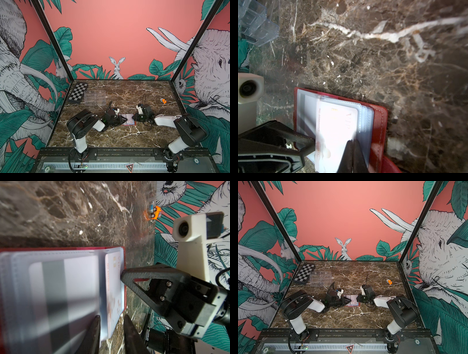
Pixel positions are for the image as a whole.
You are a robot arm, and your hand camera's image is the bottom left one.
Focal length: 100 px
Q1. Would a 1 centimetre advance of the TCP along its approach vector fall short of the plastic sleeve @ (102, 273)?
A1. yes

